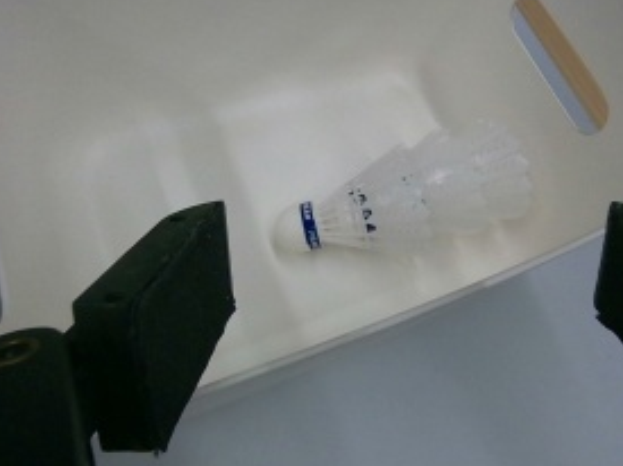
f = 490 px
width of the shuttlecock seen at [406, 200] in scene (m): 0.063
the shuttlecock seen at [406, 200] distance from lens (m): 0.301
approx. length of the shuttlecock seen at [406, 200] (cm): 15.0
